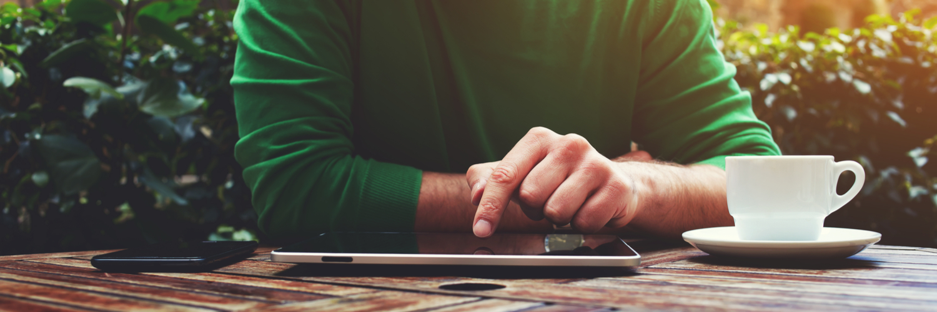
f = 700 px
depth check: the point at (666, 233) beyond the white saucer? yes
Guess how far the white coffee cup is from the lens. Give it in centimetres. around 51.1 cm
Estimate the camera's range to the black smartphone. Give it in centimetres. around 47.9 cm
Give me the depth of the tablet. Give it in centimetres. around 47.7 cm
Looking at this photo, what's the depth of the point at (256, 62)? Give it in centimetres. around 72.7 cm
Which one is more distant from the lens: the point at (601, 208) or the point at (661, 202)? the point at (661, 202)
